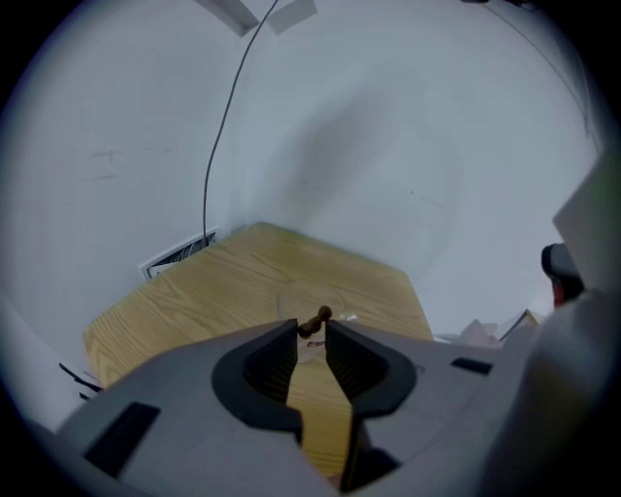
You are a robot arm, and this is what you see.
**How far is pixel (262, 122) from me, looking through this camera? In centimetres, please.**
40.9 cm

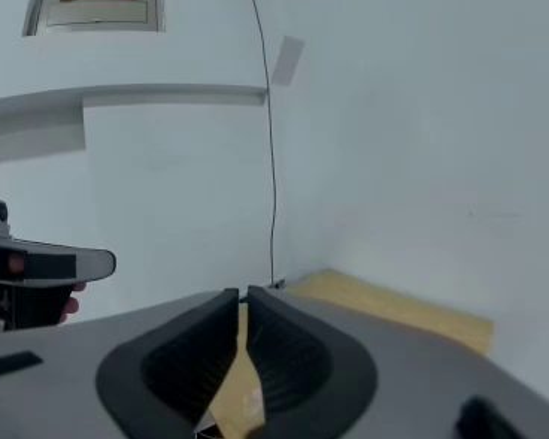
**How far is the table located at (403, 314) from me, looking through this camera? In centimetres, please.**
59.3 cm

